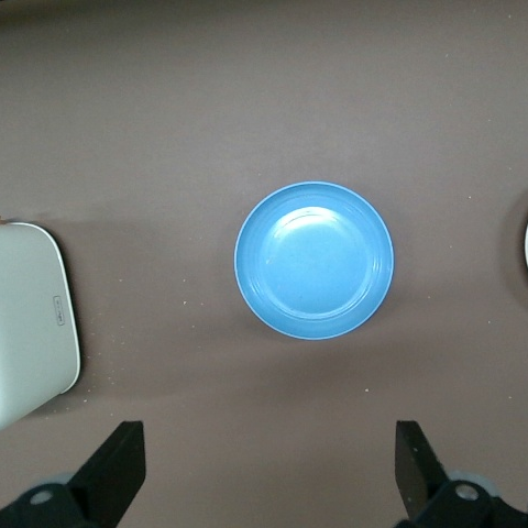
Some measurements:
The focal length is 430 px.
Q1. Say the move that gets the fingers lined up with the white toaster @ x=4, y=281. Answer in mm.
A1. 300 millimeters left, 24 millimeters up

Q2. Say the move that gets the fingers lined up with the blue plate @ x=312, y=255. Answer in mm.
A2. 28 millimeters right, 45 millimeters up

Q3. Checking: how far is the blue plate from my camera right now? Answer in mm.
A3. 548 millimeters

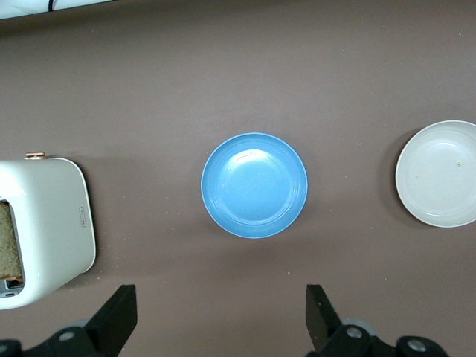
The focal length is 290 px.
Q4. Say the move that gets the fingers lined up with the white toaster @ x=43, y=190. Answer in mm.
A4. 297 millimeters left, 24 millimeters up

Q5. Say the move that gets the fingers lined up with the blue plate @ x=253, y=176. Answer in mm.
A5. 35 millimeters right, 37 millimeters up

Q6. Checking: how far is the bread slice from my camera right now? Answer in mm.
A6. 412 millimeters

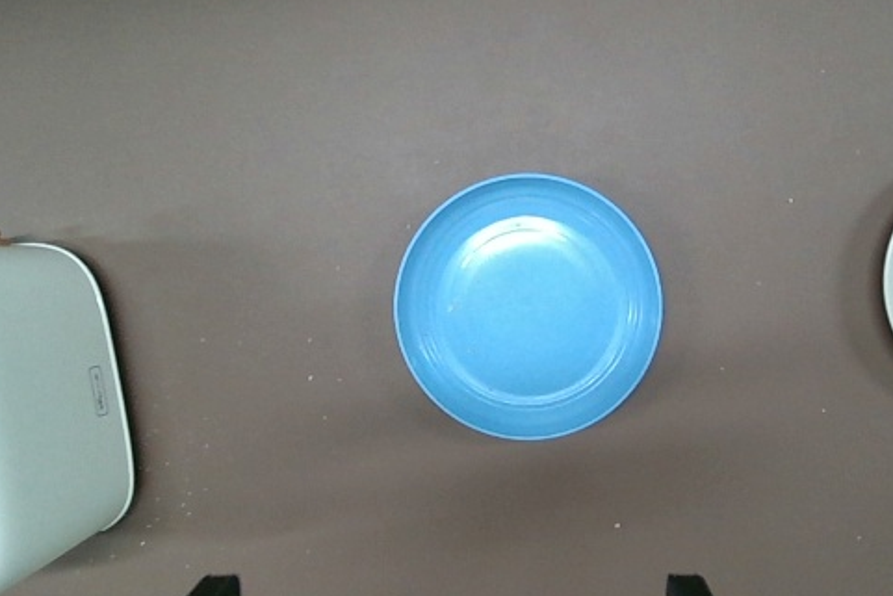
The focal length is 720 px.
Q7. Say the move that gets the fingers lined up with the white toaster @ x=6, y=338. Answer in mm.
A7. 300 millimeters left, 24 millimeters up

Q8. Say the move that gets the fingers lined up with the blue plate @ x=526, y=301. Answer in mm.
A8. 28 millimeters right, 40 millimeters up

Q9. Checking: how far is the blue plate from my camera right now? Answer in mm.
A9. 550 millimeters

